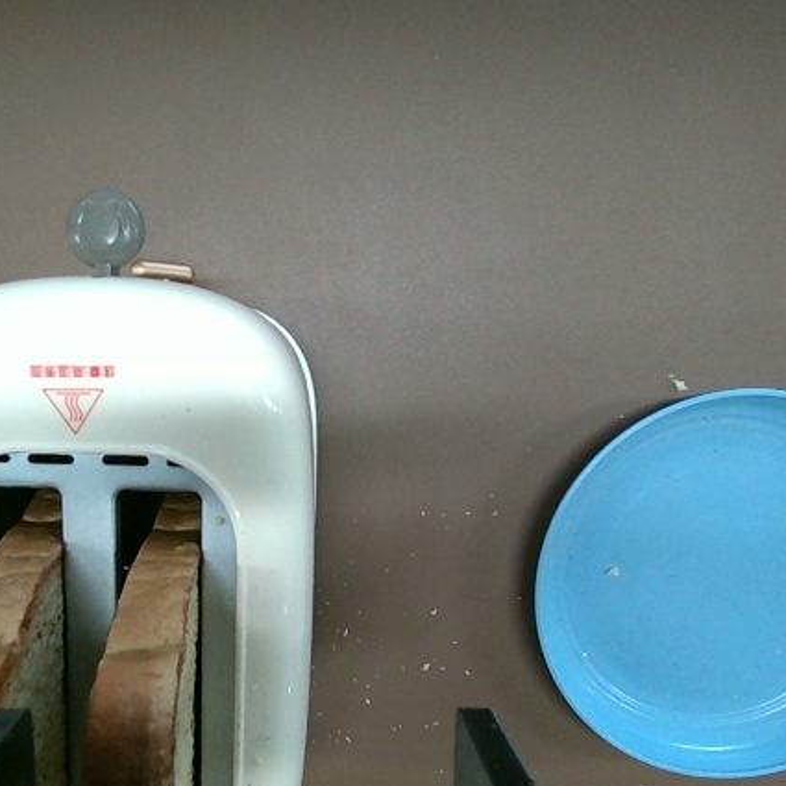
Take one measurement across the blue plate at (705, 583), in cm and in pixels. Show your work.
True span ≈ 19.5 cm
Opposite edges: (706, 396), (706, 775)
Span in the image = 775 - 396 = 379 px
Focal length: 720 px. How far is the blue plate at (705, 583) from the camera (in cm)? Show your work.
Depth = focal length · true span / span in the image = 720 · 19.5 / 379 = 37.0 cm
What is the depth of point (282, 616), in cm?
21.5
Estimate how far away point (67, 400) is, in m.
0.201
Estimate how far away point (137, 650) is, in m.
0.163
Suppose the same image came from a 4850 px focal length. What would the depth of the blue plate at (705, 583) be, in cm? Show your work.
Depth = focal length · true span / span in the image = 4850 · 19.5 / 379 = 249.5 cm
